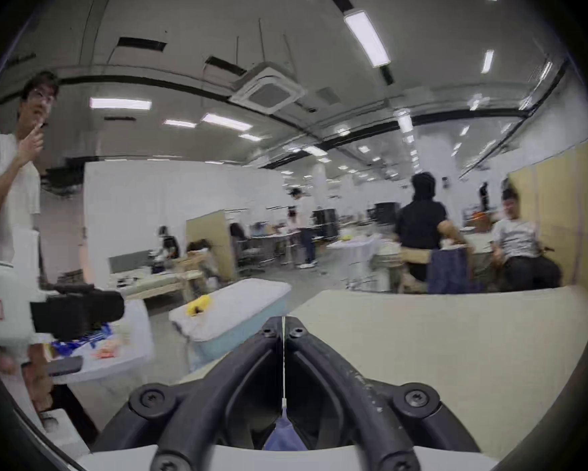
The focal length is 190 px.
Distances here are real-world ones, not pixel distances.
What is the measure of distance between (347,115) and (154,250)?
7720 mm

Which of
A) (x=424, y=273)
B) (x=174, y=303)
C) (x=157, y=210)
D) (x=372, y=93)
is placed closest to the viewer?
(x=424, y=273)

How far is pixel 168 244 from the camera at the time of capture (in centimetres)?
323.8

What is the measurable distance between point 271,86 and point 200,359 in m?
3.521

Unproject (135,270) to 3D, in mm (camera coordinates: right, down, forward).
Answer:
(-3624, 808, 3313)

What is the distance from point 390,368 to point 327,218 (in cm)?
670.3

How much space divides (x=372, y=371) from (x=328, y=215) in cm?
678.5

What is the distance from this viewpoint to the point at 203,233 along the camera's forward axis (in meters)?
3.712

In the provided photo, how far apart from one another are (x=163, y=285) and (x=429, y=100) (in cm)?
857.1

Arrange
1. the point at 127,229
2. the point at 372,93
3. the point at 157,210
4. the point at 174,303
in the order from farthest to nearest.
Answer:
the point at 372,93, the point at 157,210, the point at 127,229, the point at 174,303

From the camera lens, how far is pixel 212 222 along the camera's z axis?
349.8 cm

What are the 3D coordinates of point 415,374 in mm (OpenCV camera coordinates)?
(404, 452, 430)

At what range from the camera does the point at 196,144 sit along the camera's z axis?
14.926 feet

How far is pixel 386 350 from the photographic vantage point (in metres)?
0.596

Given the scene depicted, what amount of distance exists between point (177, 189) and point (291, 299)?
4.073 m

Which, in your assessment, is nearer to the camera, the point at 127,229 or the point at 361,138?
the point at 127,229

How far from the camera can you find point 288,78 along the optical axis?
7.838 ft

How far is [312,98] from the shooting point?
554.1 centimetres

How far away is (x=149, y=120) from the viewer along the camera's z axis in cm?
289.4

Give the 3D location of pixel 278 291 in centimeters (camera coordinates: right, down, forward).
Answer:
(-8.2, 30.4, 100.8)

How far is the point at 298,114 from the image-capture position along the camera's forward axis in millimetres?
6509

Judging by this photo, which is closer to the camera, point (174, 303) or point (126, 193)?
point (174, 303)

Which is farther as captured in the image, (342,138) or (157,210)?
(342,138)
